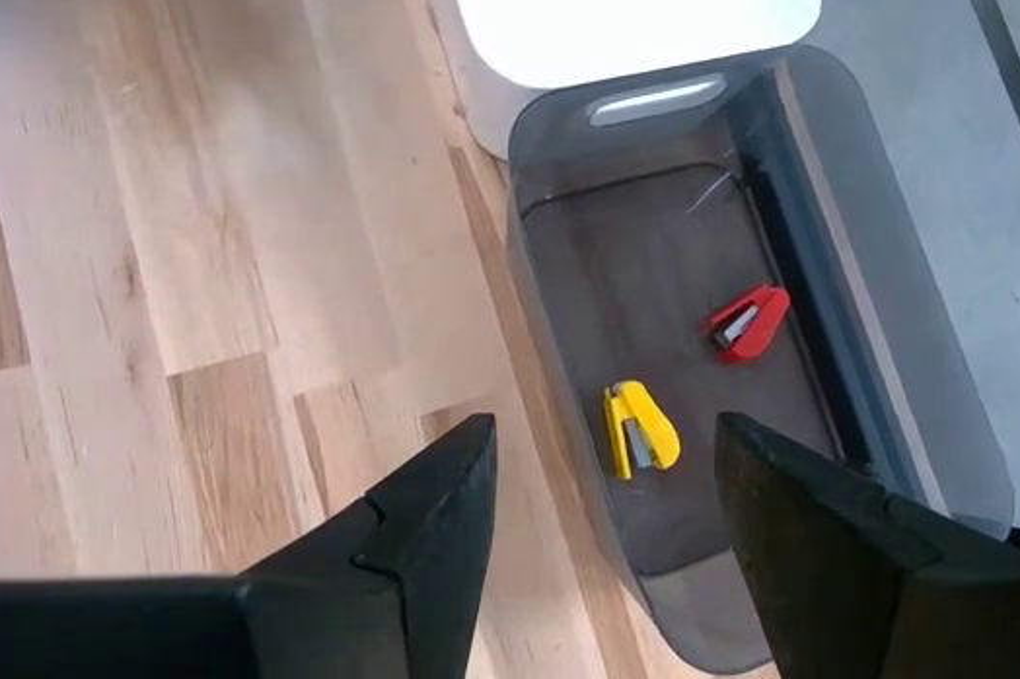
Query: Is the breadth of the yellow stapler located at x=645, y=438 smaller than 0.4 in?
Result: no
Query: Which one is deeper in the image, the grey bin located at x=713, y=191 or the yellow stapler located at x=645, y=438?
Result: The grey bin is the more distant one.
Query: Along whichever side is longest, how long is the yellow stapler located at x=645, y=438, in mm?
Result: 35 mm end to end.
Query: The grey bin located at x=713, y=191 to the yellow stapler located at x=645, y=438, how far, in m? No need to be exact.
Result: About 0.13 m apart.
